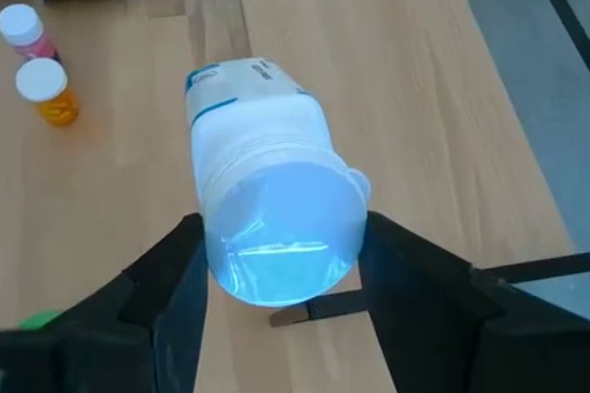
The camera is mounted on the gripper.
Would the orange bottle @ 41,76 lead if the white bottle @ 283,197 and the orange bottle @ 41,76 got reeled in toward the camera together?
no

In top-left-origin pixel coordinates, would checking whether the y of the white bottle @ 283,197 exceeds the y of the orange bottle @ 41,76 return true?
yes

Suppose the robot is aiming for the orange bottle @ 41,76 but is positioned above the white bottle @ 283,197 by mistake. To fix this, should it move left or right?
left

If the camera wanted to lean toward the orange bottle @ 41,76, which way would it lean, left or right?
left

